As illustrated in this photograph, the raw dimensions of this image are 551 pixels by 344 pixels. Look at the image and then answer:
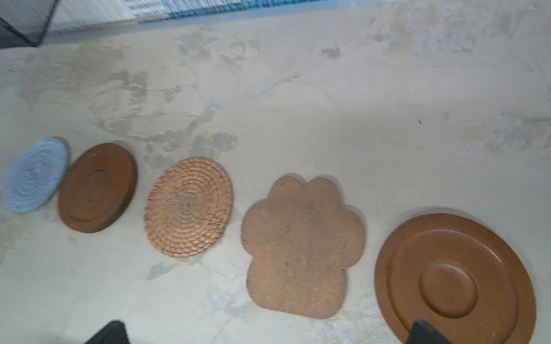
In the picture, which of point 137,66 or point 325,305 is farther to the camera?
point 137,66

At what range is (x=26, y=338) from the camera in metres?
0.312

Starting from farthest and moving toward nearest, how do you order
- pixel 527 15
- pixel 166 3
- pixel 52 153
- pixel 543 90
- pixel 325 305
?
pixel 166 3 → pixel 52 153 → pixel 527 15 → pixel 543 90 → pixel 325 305

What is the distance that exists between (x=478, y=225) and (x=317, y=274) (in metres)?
0.137

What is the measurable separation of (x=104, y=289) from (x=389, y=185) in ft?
1.042

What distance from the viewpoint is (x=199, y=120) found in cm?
36.6

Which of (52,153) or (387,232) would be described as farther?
(52,153)

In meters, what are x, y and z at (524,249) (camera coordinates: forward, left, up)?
(0.234, -0.196, -0.057)

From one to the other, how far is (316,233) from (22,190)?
407 millimetres

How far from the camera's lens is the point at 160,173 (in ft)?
1.151

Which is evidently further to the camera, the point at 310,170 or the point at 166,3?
the point at 166,3

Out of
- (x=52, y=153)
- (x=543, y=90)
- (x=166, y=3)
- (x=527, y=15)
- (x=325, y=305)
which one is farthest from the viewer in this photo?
(x=166, y=3)

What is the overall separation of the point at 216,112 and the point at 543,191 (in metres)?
0.329

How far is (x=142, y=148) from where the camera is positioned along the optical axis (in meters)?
0.373

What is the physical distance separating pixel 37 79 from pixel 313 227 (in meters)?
0.539

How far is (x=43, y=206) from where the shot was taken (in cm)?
37.9

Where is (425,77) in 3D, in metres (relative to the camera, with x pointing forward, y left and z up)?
(0.312, -0.158, 0.093)

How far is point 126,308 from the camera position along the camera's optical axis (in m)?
0.297

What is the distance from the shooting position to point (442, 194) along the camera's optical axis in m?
0.264

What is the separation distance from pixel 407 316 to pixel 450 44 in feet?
0.871

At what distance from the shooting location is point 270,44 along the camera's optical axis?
38.4cm

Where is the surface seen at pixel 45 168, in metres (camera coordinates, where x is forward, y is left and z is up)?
(0.395, 0.321, 0.005)

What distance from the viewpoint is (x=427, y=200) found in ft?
0.870
